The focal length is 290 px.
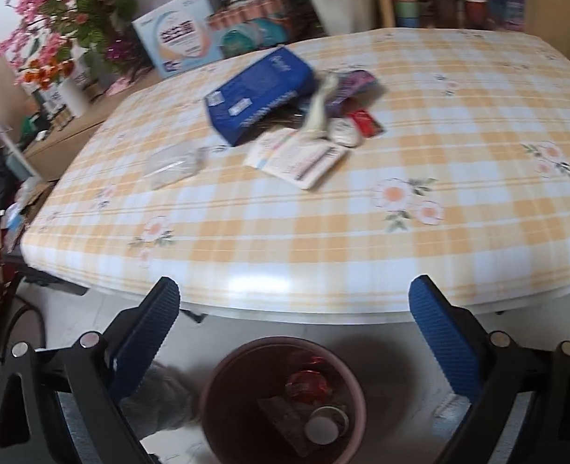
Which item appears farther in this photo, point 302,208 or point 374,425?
point 374,425

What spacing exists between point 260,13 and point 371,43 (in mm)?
271

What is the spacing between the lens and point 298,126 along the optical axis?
0.330 metres

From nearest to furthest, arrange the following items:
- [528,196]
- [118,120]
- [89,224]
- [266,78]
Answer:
[528,196], [266,78], [89,224], [118,120]

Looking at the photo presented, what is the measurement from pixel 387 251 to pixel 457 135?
16.9 centimetres

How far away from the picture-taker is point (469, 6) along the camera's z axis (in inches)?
15.99

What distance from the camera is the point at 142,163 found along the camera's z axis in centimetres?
42.4

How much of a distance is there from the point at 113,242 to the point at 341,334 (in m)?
0.541

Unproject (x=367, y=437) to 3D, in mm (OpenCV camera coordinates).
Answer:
(175, 466, 505)

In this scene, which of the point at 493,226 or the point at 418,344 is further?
the point at 418,344

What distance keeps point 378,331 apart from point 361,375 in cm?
11.5

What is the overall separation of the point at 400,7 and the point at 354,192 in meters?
0.537

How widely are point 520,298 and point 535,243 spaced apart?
50 millimetres

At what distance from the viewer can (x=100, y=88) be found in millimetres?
1043

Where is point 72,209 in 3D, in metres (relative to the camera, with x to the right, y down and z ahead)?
(-0.397, -0.030, 0.426)

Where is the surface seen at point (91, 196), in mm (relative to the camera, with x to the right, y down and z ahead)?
(-345, -52, 423)

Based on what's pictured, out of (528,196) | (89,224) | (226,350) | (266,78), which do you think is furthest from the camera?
(226,350)

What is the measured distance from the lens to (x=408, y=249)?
0.218 m

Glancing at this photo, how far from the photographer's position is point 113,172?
44.4 cm

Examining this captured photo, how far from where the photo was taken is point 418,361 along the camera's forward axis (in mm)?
565

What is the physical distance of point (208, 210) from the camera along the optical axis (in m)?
0.310

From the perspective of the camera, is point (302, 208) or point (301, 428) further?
point (301, 428)

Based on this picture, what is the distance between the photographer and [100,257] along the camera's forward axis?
1.065 feet
